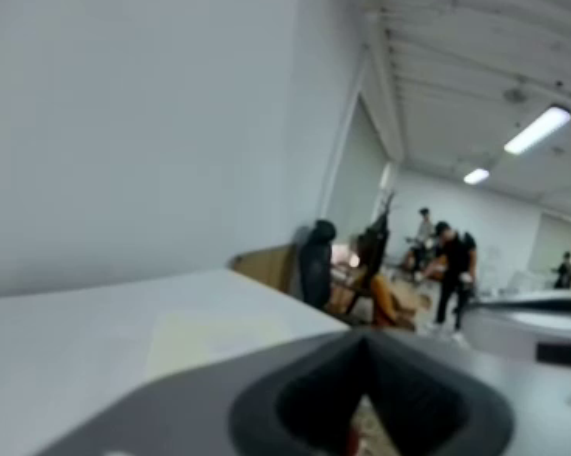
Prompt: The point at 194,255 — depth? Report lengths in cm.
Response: 90.7

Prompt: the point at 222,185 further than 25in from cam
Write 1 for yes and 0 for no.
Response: 1

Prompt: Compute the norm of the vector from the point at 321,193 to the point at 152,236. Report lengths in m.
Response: 1.270

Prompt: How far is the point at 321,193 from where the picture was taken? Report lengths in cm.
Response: 176.3

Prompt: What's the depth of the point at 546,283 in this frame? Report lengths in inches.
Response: 114.1

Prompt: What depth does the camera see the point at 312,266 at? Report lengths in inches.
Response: 63.5

